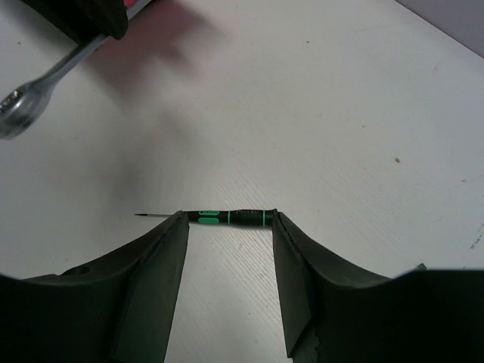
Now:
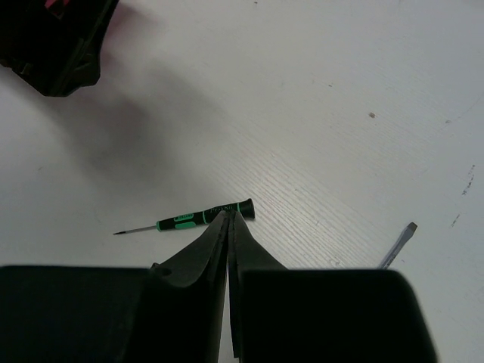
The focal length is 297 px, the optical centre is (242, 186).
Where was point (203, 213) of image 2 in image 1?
[228, 213]
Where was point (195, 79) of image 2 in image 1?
[242, 92]
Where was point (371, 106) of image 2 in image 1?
[397, 152]
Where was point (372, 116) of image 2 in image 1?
[397, 161]
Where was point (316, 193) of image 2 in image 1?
[337, 218]
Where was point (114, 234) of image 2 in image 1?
[136, 214]
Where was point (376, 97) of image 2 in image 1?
[403, 145]
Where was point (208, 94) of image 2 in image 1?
[251, 108]
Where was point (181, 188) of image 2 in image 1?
[210, 186]
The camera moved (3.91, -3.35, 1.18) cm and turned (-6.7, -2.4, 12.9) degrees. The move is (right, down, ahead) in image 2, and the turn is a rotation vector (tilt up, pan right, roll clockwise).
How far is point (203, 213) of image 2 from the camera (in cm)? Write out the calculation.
Same point in image 1: (228, 213)
Lens distortion: small
Without the rotation = (228, 213) rotated by (6.7, 2.4, -12.9) degrees = (243, 180)
Parallax in x = 243 - 203 = 40 px
Pixels from centre = 243 - 242 = 1 px
Depth = (focal length * move right - pixels from centre * move ahead) / parallax = (297 * 3.91 - 1 * 1.18) / 40 = (1161.27 - 1.18) / 40 = 1160.09 / 40 = 29.0 cm
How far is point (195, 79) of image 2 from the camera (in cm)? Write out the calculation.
Same point in image 1: (242, 92)
Lens distortion: small
Without the rotation = (242, 92) rotated by (6.7, 2.4, -12.9) degrees = (229, 54)
Parallax in x = 229 - 195 = 34 px
Pixels from centre = 229 - 242 = -13 px
Depth = (focal length * move right - pixels from centre * move ahead) / parallax = (297 * 3.91 - (-13) * 1.18) / 34 = (1161.27 - (-15.34)) / 34 = 1176.61 / 34 = 34.6 cm
